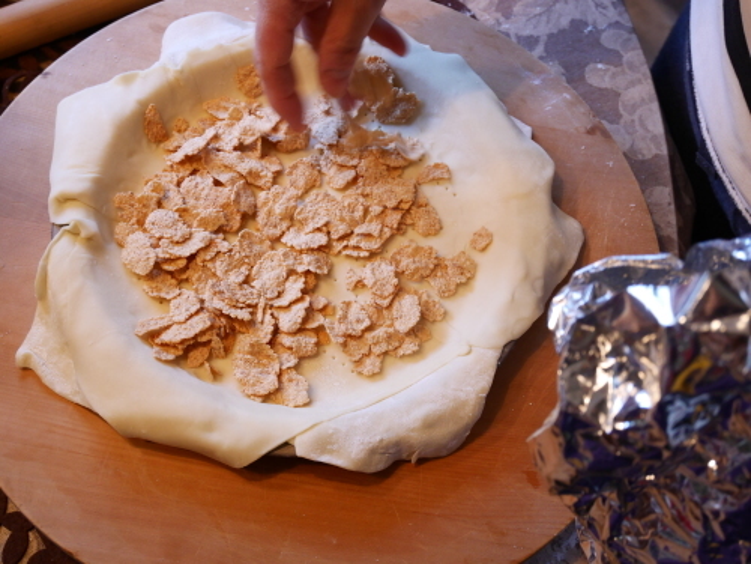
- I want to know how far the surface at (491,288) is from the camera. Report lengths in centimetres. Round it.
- It's roughly 56 cm from the lens.
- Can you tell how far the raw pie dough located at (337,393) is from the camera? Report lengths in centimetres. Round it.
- Maybe 54 cm.
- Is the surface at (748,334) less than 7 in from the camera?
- no
